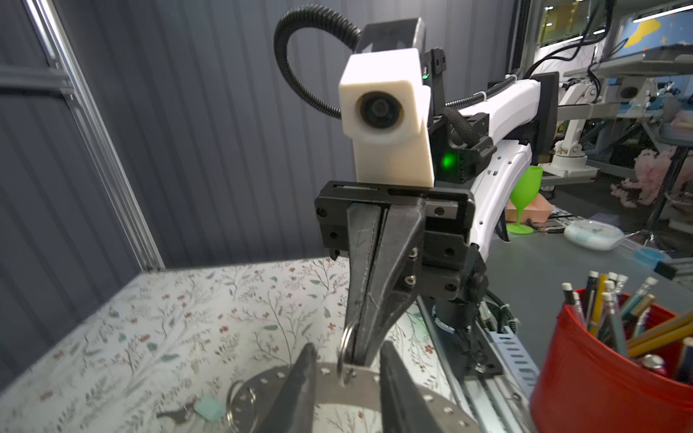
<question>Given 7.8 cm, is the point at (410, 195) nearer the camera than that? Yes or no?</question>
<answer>no</answer>
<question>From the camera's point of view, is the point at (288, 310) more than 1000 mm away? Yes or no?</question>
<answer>no</answer>
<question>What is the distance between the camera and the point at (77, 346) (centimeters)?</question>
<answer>46.2 cm</answer>
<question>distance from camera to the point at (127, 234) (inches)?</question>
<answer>26.5 in</answer>
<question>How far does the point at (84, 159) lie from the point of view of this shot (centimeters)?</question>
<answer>57.5 cm</answer>
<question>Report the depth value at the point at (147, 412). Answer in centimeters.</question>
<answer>34.7 cm</answer>
